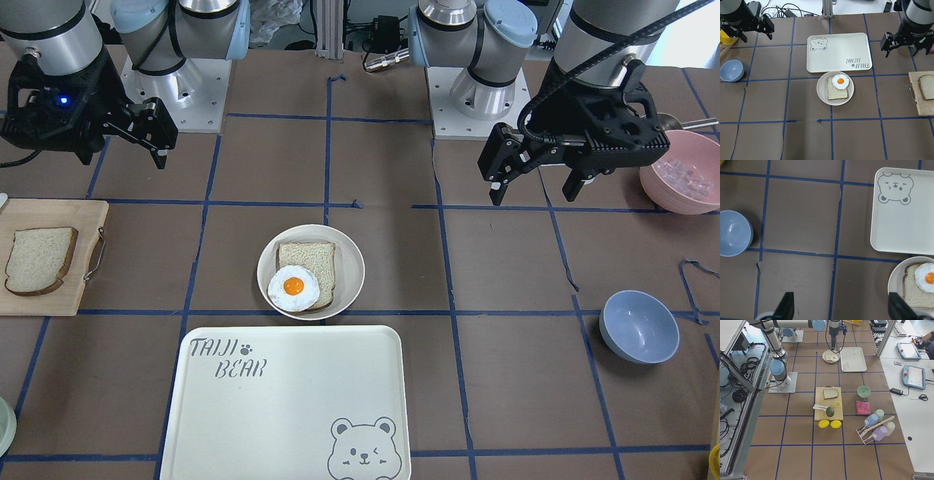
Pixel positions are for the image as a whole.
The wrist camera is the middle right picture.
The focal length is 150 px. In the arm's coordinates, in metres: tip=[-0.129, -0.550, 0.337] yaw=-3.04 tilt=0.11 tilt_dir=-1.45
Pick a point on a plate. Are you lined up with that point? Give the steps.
Plate: at (893, 279)
Spot straight below the gripper: (832, 258)
Error right in the image ≈ 0.196 m
Error up in the image ≈ -0.071 m
Image right, in the arm's axes = (cos(yaw), sin(yaw)) = (cos(-3.04), sin(-3.04)) = (-0.995, -0.101)
Image up, in the arm's axes = (-sin(yaw), cos(yaw)) = (0.101, -0.995)
Move = error right × image right + error up × image up = 0.196 × (-0.995, -0.101) + (-0.071) × (0.101, -0.995) = (-0.202, 0.051) m
New position = tip + move = (-0.129, -0.550) + (-0.202, 0.051) = (-0.331, -0.499) m
Distance to move = √((-0.202)² + 0.051²) = 0.208 m
Lined up (within 0.02 m)? 0.208 ≥ 0.02, so no
